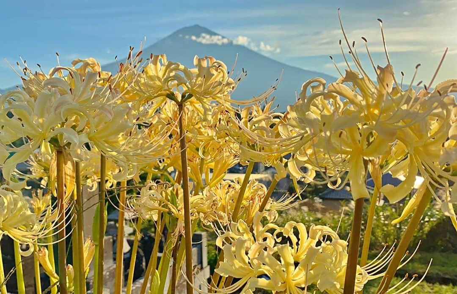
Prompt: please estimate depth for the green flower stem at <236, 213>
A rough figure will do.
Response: Roughly 1.4 m.

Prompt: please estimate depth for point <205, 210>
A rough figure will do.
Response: Roughly 1.4 m.

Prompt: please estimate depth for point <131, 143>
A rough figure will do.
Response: Roughly 1.4 m.

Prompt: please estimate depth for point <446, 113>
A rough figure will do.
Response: Roughly 1.3 m.

